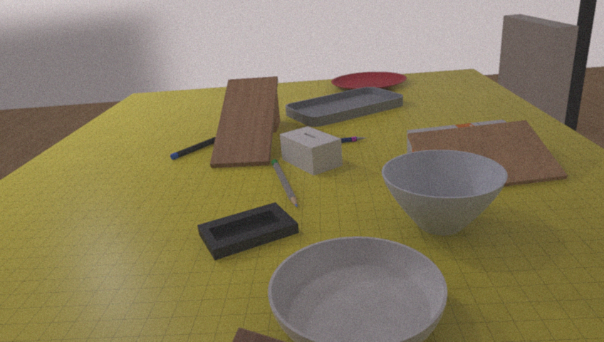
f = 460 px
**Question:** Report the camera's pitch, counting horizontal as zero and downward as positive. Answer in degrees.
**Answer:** 23°

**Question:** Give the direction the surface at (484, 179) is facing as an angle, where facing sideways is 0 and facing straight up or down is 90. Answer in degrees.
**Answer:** 29°

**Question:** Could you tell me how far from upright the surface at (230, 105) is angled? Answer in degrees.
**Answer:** 65°

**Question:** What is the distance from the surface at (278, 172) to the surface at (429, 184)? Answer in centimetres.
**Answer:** 18 centimeters

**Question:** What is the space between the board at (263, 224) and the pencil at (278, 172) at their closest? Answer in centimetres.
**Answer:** 2 centimeters

